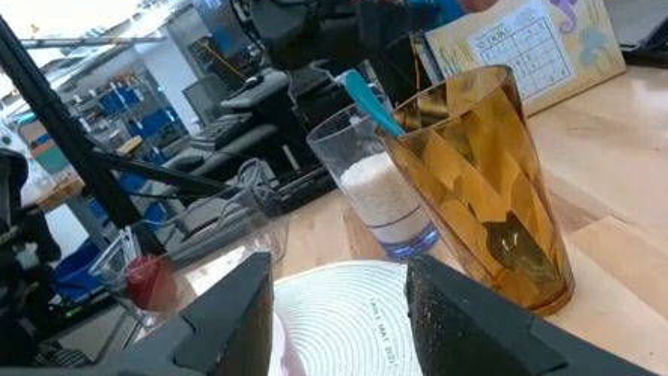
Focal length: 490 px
**Give me the range from the camera to point 202,158. Report lengths in m. A rough figure will do. Tell me briefly.**
Measured from the camera, point 202,158 is 1.39 m away.

**Who is nearer to the camera, point 310,266 or point 656,149? Tell me briefly.**
Weighing point 310,266 against point 656,149 for camera distance, the nearer is point 656,149.

**What's the distance from my viewpoint to point 167,75, in m? A rough figure will do. Tell me briefly.**
Measured from the camera, point 167,75 is 4.87 m away.

**what is distance between point 656,149 and point 337,321
Report lengths in m. A rough figure will do. Tell me briefly.**
Measured in 3D, the distance from point 656,149 to point 337,321 is 0.32 m.

**For this image, determine the depth of point 253,14. Report lengths in m. A rough figure will do. Tell me briefly.**
Along the camera's viewing axis, point 253,14 is 0.57 m out.

**Please tell me whether point 158,41 or point 337,321 is farther from the camera. Tell me briefly.**
Seen from the camera, of point 158,41 and point 337,321 the further one is point 158,41.

